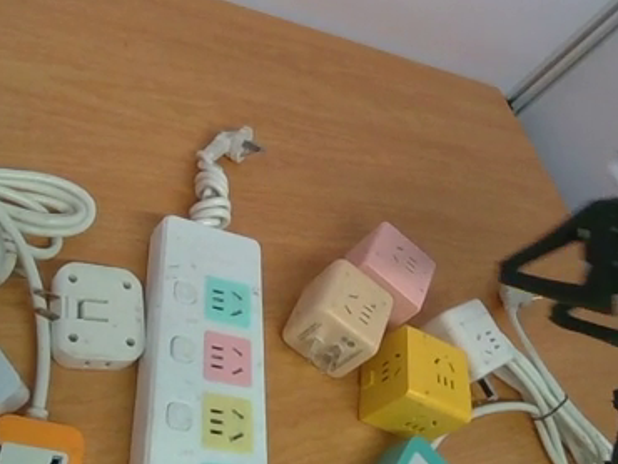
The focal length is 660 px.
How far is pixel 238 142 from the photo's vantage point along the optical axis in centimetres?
55.7

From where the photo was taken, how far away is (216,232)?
1.553ft

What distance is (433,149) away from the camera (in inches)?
30.54

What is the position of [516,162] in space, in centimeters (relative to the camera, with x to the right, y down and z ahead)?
(27.8, -9.4, 87.9)

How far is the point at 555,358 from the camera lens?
0.677 meters

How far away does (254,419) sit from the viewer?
409 mm

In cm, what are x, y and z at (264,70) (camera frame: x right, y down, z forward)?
(-4.7, -16.9, 67.4)

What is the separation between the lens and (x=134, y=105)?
1.771ft

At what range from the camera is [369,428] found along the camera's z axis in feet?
1.626

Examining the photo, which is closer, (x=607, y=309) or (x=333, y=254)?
(x=607, y=309)

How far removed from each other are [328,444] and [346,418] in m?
0.029

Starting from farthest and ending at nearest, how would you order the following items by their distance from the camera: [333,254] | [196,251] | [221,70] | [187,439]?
[221,70], [333,254], [196,251], [187,439]

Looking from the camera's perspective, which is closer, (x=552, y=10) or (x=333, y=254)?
(x=333, y=254)

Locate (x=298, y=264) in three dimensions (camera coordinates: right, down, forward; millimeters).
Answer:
(-9, 26, 547)

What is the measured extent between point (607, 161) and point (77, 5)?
0.712m

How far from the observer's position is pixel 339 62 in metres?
0.768

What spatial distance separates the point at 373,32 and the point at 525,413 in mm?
486

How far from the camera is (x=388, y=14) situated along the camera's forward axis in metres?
0.801

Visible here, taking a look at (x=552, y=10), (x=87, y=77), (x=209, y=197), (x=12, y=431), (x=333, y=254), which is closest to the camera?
(x=12, y=431)

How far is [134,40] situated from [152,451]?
376 millimetres

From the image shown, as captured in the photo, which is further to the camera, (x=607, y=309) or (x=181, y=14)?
(x=181, y=14)

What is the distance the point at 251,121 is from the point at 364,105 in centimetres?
18.0

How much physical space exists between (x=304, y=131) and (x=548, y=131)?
1.612 feet
